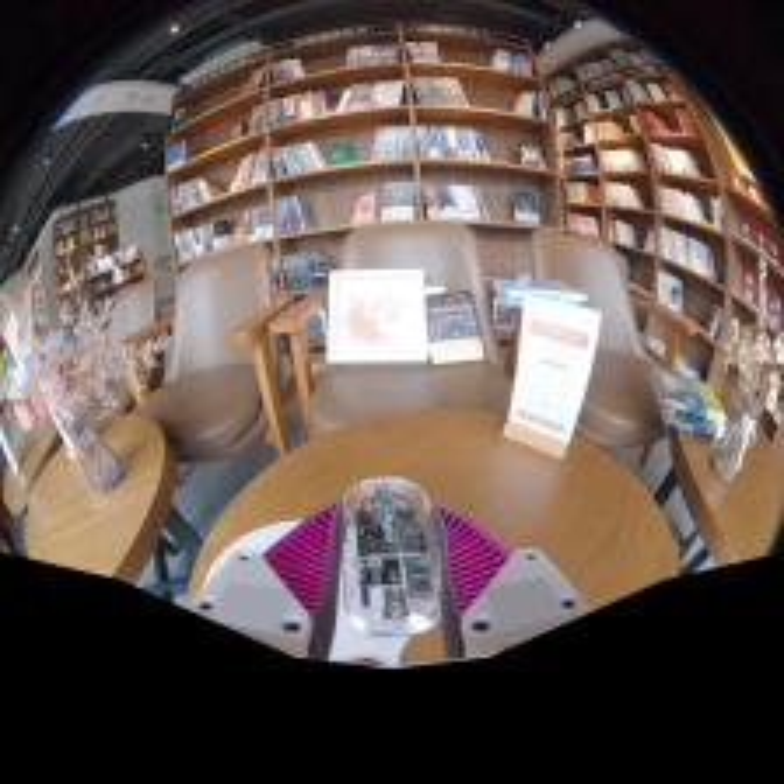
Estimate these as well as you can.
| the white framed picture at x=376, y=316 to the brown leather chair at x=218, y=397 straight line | 53.8 cm |
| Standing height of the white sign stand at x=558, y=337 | 21.1 cm |
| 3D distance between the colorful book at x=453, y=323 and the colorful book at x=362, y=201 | 139.4 cm |
